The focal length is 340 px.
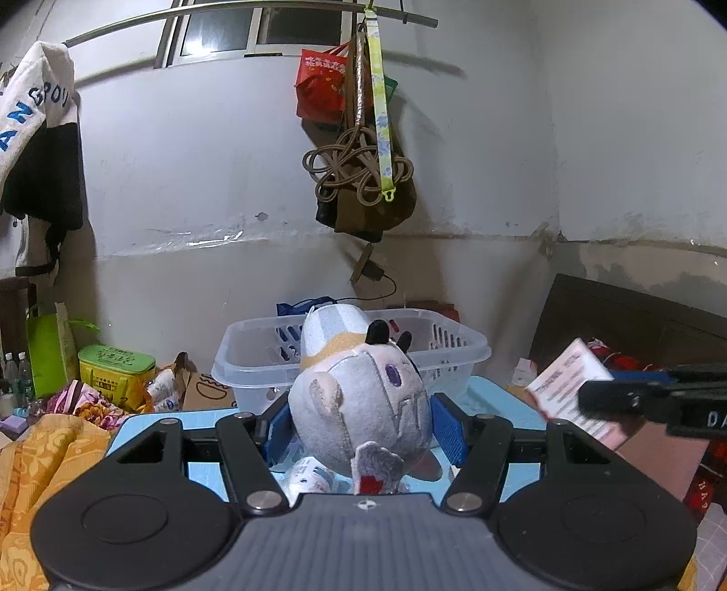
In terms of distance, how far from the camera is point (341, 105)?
0.82 meters

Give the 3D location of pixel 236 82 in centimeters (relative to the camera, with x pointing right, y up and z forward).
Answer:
(-43.0, 81.5, 88.0)

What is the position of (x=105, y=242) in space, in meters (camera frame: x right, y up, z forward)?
(-0.888, 0.273, 0.897)

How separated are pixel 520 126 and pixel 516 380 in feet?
3.45

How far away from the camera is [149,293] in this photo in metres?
0.98

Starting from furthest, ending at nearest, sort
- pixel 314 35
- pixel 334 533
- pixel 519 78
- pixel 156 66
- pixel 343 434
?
pixel 519 78 > pixel 314 35 > pixel 156 66 > pixel 343 434 > pixel 334 533

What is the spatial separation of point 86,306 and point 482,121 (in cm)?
164.5

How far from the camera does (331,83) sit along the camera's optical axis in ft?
2.57

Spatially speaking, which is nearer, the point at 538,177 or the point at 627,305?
the point at 627,305

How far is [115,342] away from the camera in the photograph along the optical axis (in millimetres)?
976

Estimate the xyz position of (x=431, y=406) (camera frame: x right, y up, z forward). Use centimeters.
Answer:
(2.6, -3.2, 12.6)

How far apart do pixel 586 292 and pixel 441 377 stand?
110.6cm

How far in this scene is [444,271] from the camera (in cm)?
120.5

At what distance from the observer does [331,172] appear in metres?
0.84

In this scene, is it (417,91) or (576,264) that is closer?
(417,91)

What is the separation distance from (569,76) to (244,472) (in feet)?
5.60

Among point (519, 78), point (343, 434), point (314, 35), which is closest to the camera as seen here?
point (343, 434)

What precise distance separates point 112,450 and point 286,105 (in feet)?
3.56

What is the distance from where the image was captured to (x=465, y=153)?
1118mm

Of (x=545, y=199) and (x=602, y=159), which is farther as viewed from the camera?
(x=545, y=199)

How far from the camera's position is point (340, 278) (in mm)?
1126

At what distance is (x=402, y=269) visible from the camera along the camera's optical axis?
1167 millimetres

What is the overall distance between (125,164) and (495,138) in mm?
1375
